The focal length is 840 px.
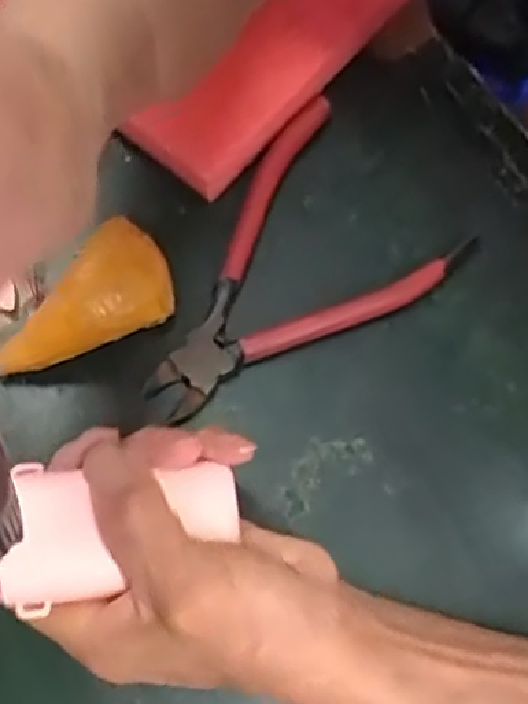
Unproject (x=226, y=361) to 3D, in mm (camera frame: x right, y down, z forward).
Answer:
(-16, 5, 347)

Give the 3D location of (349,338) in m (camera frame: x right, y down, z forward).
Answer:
(0.035, -0.005, 0.368)

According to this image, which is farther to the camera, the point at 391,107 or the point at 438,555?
the point at 391,107

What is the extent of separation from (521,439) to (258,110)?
0.572 ft

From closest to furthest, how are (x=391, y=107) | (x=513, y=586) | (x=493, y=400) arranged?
(x=513, y=586)
(x=493, y=400)
(x=391, y=107)

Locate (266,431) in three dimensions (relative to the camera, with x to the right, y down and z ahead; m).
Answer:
(0.001, 0.033, 0.350)

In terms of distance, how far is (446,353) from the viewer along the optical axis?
372 millimetres

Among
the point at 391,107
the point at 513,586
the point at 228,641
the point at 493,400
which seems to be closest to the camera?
the point at 228,641

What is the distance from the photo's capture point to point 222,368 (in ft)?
1.13

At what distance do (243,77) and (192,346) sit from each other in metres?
0.11

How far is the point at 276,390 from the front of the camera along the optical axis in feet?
1.17

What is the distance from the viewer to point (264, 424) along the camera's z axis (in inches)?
13.78

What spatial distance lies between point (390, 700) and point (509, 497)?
0.366 ft

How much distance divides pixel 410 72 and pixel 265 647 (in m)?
0.27

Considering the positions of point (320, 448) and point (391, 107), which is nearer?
point (320, 448)

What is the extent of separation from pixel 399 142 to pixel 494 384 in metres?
0.12

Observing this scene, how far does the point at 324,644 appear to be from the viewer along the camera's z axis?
0.881 ft

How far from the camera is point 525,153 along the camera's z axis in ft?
1.29

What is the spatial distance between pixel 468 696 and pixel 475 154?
0.760 feet

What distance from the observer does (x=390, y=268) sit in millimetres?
377

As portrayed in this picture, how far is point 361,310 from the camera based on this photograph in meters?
0.36

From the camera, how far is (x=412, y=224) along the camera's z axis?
1.269ft

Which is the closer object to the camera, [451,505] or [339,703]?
[339,703]
